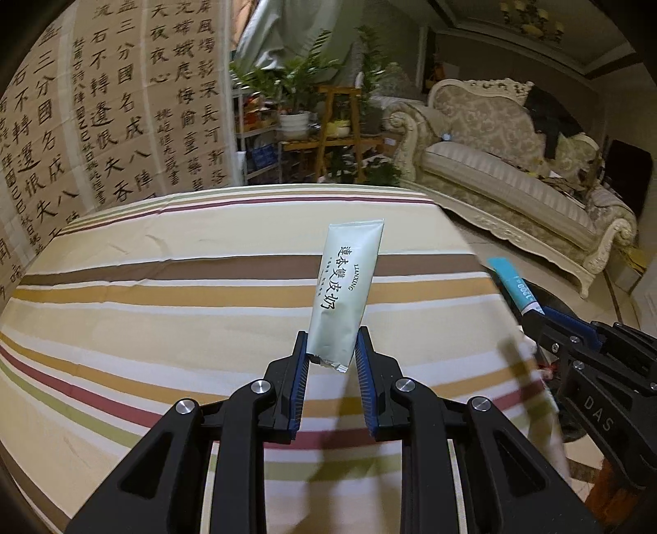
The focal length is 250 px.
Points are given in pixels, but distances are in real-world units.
line length the spot at pixel x=296, y=461 to the spot at pixel x=192, y=137: 100 centimeters
greater camera distance (the striped tablecloth seen at x=164, y=288, the spot at pixel x=520, y=410): the striped tablecloth seen at x=164, y=288
pale green tube position in the image: x=347, y=291
